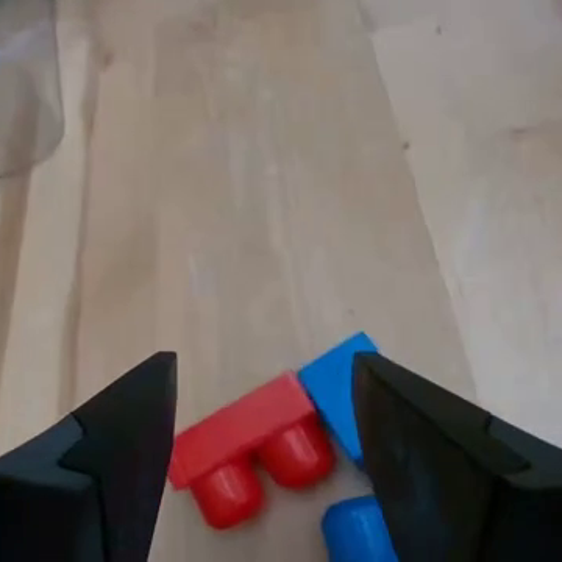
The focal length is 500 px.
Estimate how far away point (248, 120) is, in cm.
30.7
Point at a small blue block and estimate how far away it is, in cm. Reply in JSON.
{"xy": [327, 375], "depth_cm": 19.2}
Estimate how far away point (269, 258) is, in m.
0.260
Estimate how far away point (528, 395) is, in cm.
19.6
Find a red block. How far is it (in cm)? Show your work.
Pixel: (264, 428)
Edges: (191, 489), (317, 417)
Span in the image = √((317 − 191)² + (489 − 417)²) = 145 px
Actual span ≈ 5.6 cm
Distance from the camera = focal length × actual span ÷ span in the image = 500 × 5.6 ÷ 145 = 19.3 cm
